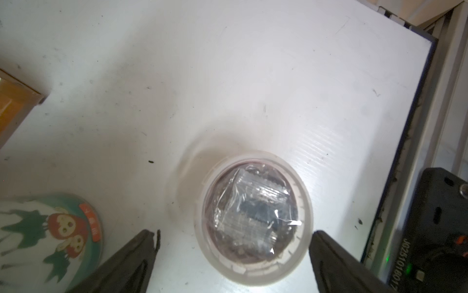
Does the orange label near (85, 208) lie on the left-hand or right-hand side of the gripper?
left
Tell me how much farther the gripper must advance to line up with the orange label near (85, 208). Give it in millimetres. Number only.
36
